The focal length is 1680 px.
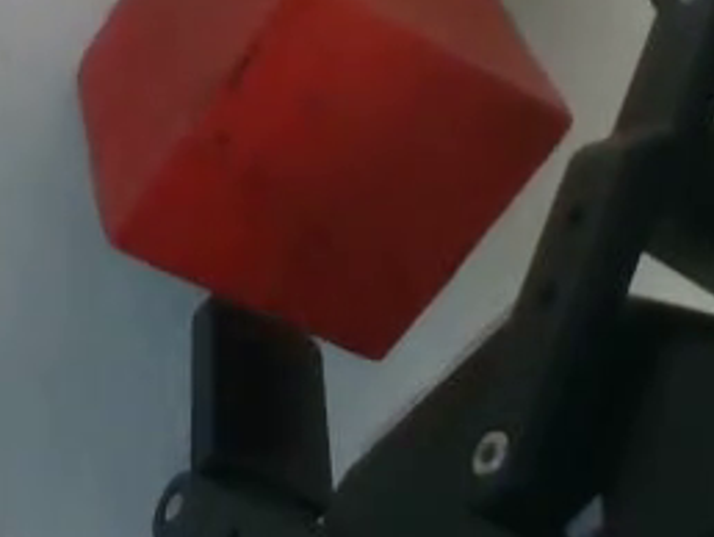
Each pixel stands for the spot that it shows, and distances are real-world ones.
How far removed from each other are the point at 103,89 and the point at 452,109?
5.8cm

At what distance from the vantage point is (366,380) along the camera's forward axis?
12.84 inches

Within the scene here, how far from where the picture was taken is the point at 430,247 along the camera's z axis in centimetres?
24.4

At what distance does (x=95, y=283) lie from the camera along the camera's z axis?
0.978 feet

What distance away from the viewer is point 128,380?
314 millimetres

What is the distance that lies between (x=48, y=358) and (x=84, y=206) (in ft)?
0.113

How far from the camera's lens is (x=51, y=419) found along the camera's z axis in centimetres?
31.5

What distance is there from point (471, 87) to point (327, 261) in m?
0.033

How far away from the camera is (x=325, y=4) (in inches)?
8.51

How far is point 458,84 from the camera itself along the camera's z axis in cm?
22.9

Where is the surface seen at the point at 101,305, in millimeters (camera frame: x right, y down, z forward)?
(-46, 7, 301)

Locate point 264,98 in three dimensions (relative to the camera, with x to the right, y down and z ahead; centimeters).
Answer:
(-1.2, -2.2, 22.2)

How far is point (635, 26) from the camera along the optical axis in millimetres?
290

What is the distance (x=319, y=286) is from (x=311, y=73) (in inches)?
1.43

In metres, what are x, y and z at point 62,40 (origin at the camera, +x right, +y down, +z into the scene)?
(-0.047, -0.036, 0.268)

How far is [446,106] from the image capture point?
23.0cm
